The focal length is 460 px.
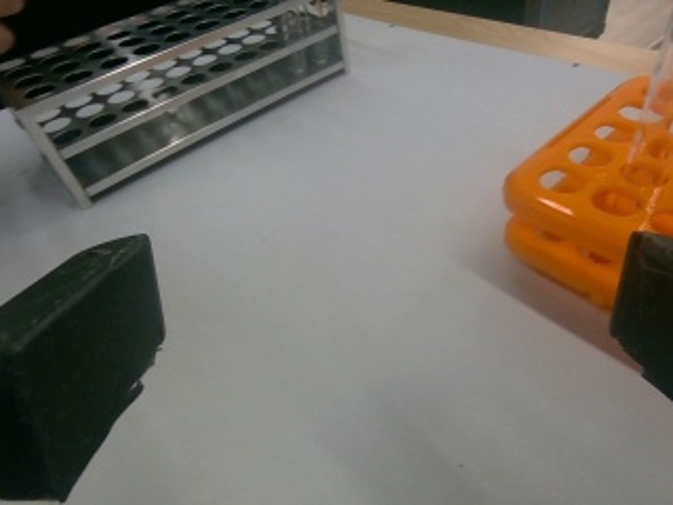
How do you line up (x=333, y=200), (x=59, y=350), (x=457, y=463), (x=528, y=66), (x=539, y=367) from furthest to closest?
(x=528, y=66), (x=333, y=200), (x=539, y=367), (x=457, y=463), (x=59, y=350)

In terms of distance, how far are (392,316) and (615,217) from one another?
0.325 ft

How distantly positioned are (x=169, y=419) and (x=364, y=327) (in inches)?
3.58

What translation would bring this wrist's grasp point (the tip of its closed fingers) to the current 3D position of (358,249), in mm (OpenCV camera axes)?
(-1, -8, 133)

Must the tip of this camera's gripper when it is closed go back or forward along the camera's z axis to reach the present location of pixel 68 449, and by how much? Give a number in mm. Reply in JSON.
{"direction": "back", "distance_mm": 49}

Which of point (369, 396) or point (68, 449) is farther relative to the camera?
point (369, 396)

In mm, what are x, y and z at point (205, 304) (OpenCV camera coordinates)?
(-66, 26, 234)

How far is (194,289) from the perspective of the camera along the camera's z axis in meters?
0.243

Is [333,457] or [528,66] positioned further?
[528,66]

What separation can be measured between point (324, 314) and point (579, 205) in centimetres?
11.9

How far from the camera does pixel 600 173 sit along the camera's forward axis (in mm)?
184

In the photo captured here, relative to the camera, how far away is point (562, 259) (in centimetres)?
18.9

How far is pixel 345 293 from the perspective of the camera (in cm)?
22.5

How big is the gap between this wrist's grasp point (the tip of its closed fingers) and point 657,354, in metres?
0.057

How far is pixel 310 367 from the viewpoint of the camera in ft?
0.650

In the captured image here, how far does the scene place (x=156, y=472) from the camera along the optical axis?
0.176 metres

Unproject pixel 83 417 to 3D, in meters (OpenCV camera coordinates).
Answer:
(-0.036, 0.024, 0.066)

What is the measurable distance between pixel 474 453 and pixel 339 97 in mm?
294

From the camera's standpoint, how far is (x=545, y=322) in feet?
0.637

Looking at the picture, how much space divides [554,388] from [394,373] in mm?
62

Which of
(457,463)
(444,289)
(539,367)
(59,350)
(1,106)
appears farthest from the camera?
(1,106)

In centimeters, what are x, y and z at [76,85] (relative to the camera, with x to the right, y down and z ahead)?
(-15.8, -10.2, 28.1)

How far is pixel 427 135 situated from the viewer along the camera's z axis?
0.313 metres

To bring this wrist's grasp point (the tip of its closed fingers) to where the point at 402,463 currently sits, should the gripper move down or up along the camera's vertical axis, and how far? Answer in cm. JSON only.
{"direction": "down", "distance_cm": 7.0}

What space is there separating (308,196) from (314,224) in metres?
0.027

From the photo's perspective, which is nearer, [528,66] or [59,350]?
[59,350]

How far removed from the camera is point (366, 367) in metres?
0.194
